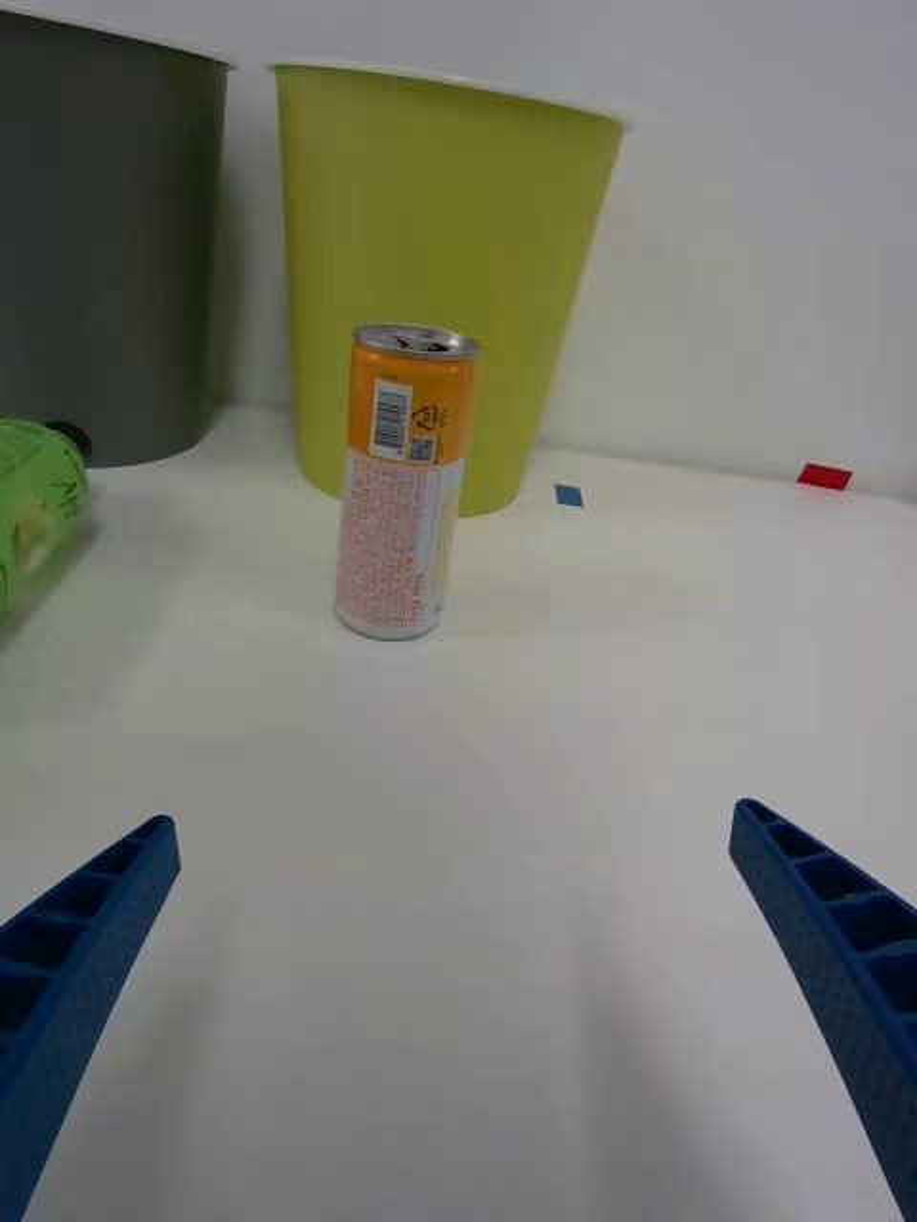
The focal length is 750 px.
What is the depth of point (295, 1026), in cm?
19.5
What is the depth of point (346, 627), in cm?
36.0
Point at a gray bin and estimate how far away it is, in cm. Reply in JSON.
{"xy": [109, 176], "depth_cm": 38.9}
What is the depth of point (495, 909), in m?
0.236
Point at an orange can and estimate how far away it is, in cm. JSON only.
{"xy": [411, 409], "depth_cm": 29.2}
